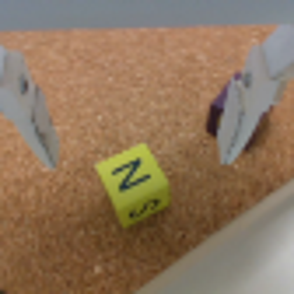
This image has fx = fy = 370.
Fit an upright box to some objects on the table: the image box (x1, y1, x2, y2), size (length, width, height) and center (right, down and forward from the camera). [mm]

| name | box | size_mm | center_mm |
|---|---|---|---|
| yellow letter cube | [94, 144, 172, 228] | [36, 34, 35] | [-8, 26, 238] |

